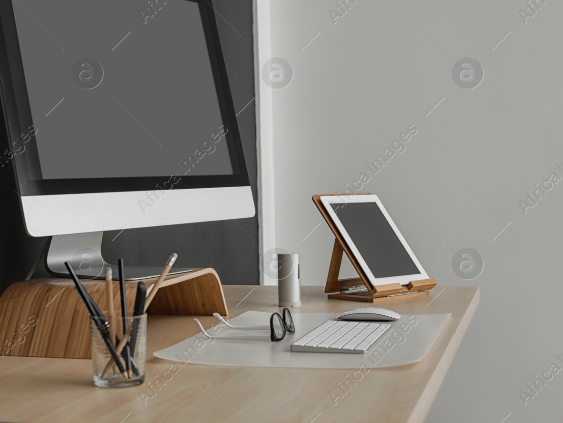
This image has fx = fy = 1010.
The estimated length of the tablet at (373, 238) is 22 centimetres.
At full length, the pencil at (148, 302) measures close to 18 centimetres.
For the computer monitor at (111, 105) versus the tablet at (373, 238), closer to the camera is the computer monitor.
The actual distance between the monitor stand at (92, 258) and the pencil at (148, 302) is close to 25 centimetres.
